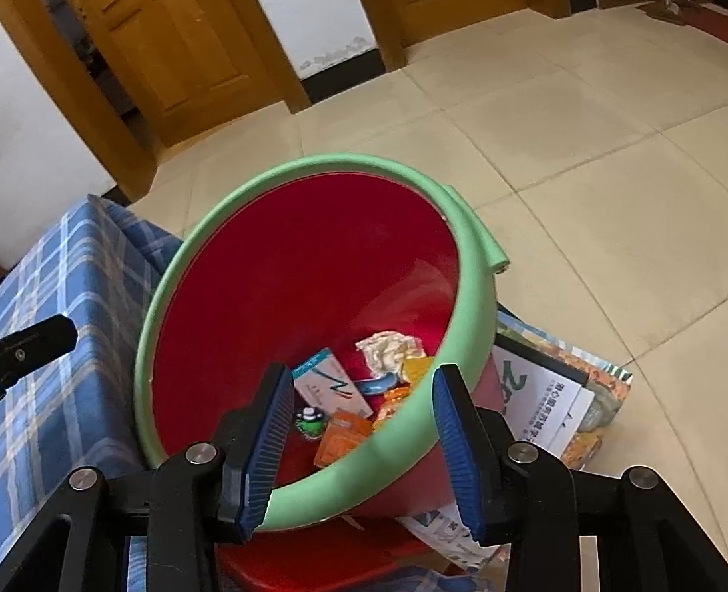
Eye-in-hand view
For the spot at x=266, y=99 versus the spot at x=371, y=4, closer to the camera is the spot at x=371, y=4.
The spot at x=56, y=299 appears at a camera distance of 0.29 metres.
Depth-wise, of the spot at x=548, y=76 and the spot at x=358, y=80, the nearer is the spot at x=548, y=76.
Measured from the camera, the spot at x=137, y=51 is 1.51 metres away.
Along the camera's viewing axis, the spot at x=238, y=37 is 1.48 metres out.
